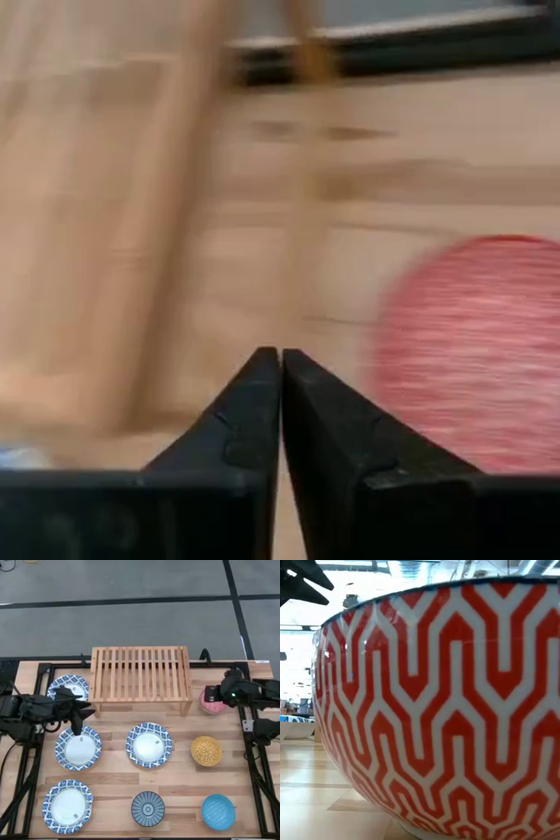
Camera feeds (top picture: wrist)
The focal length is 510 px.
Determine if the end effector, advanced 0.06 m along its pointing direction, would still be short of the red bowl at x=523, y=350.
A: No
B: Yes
B
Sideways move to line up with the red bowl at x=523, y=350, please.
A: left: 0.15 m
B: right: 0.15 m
B
